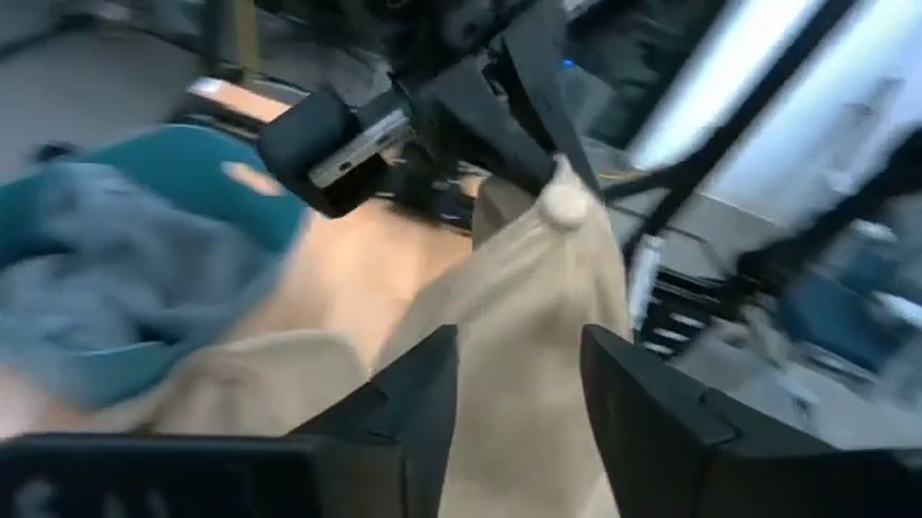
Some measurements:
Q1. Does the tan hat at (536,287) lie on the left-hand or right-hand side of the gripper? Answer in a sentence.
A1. With respect to the fingers, the tan hat at (536,287) is located on the right.

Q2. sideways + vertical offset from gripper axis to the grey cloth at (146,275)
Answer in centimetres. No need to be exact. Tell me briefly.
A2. Go 27 centimetres to the left and 8 centimetres down.

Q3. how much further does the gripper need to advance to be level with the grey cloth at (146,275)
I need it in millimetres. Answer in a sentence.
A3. Only counting the approach direction, the grey cloth at (146,275) is forward of the fingertip plane by 252 millimetres.

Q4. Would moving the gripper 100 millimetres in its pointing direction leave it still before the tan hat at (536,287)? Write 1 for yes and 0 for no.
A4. 0

